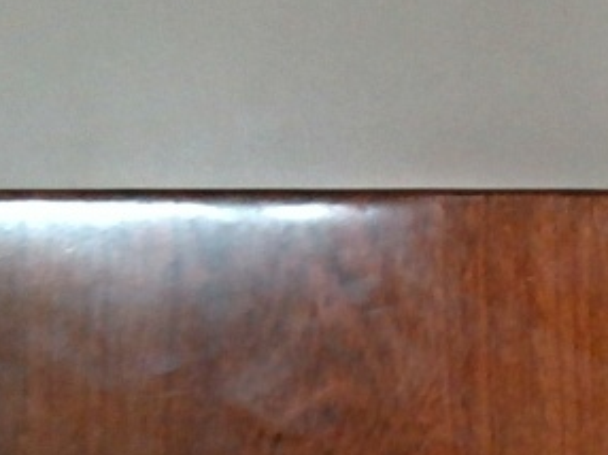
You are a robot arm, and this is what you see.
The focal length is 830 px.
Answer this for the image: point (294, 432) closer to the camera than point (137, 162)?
yes

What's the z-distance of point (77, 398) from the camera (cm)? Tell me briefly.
Point (77, 398) lies at roughly 29.3 cm from the camera.

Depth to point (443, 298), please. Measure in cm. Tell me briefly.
Measured from the camera, point (443, 298) is 25.0 cm away.

